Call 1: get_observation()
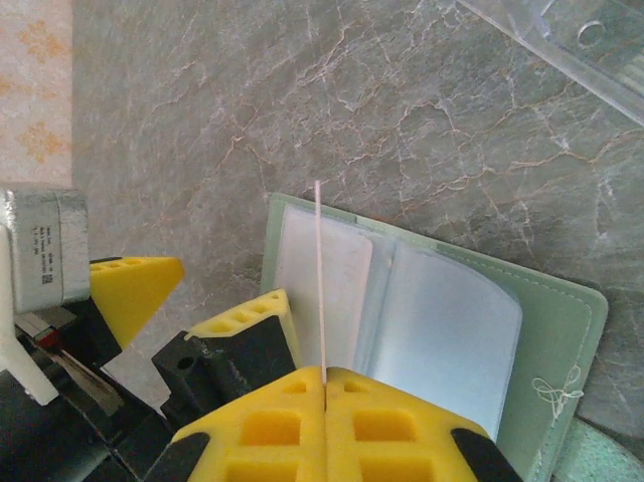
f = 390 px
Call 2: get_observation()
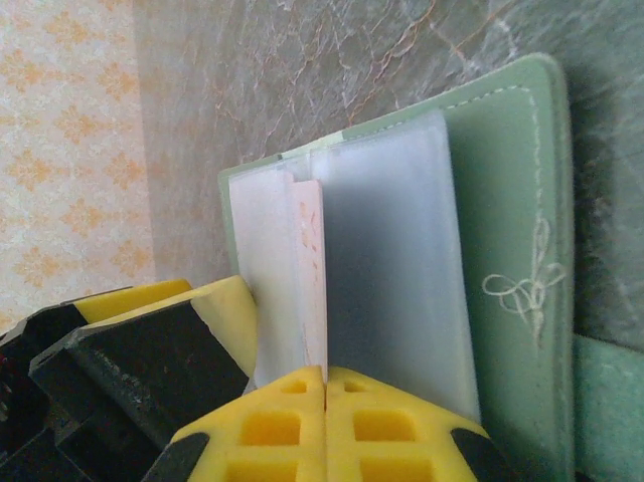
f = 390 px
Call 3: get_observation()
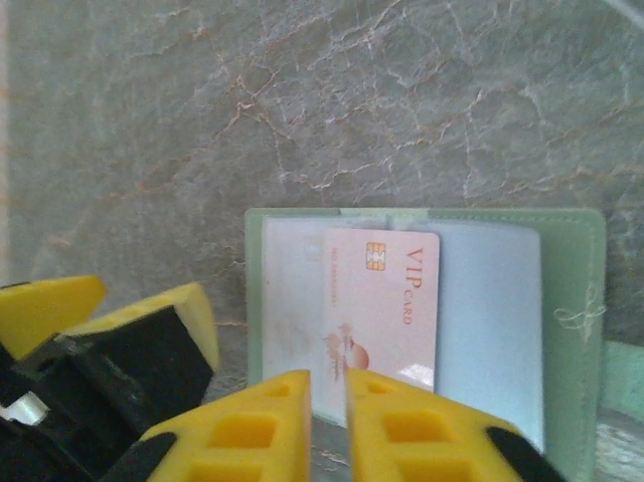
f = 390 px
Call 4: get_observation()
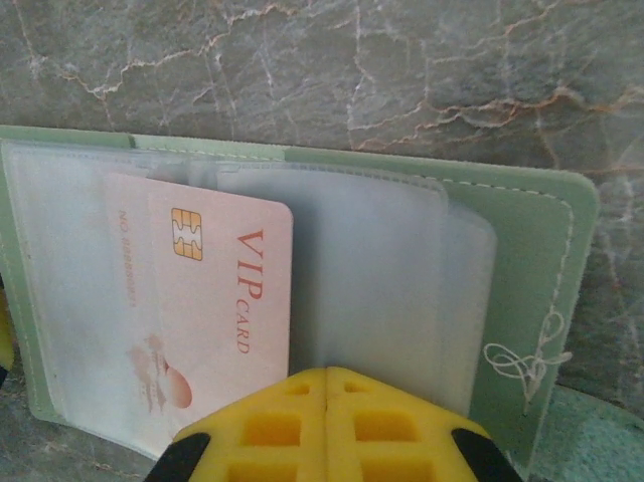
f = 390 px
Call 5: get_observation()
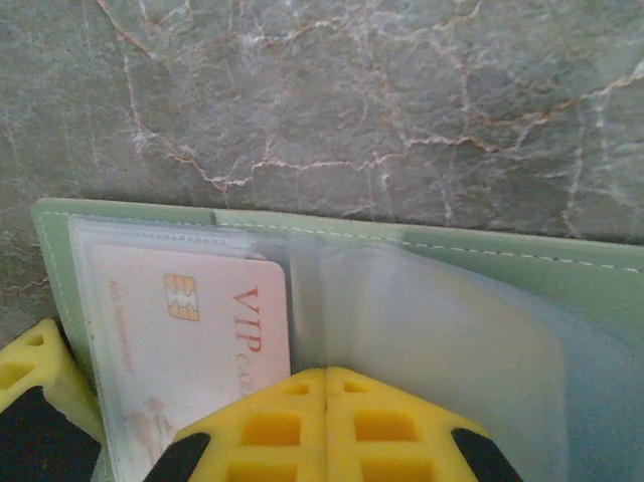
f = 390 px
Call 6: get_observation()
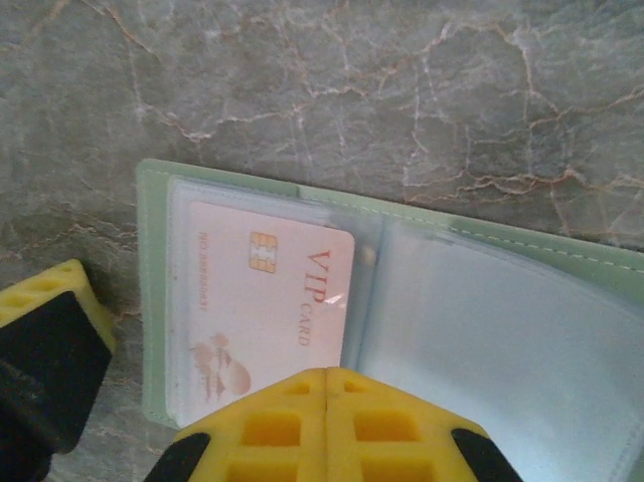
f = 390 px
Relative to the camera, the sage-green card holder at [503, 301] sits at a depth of 0.099m.
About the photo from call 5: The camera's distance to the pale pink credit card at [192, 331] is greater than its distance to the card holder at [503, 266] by 0.030m.
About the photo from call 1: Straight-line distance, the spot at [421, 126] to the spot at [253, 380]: 0.123m.
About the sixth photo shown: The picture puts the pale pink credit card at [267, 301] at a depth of 0.126m.
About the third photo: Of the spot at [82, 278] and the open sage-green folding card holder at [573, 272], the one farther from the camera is the spot at [82, 278].
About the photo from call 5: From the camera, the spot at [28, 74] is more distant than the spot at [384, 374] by 0.020m.
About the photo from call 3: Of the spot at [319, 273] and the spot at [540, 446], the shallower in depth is the spot at [540, 446].
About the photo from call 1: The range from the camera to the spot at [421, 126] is 0.161m.
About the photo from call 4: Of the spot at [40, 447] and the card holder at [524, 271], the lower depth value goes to the card holder at [524, 271].
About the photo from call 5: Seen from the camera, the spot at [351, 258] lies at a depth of 0.085m.
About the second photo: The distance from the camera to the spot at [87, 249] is 0.598m.
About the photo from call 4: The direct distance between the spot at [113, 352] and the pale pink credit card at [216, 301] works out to 0.048m.
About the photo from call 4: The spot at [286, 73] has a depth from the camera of 0.083m.
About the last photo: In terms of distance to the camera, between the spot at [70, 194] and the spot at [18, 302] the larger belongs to the spot at [70, 194].
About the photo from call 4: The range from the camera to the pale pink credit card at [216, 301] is 0.091m.
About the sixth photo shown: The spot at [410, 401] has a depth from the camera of 0.072m.
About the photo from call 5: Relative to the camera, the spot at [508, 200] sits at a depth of 0.072m.
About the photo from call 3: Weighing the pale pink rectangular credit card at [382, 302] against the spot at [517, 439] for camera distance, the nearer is the spot at [517, 439].
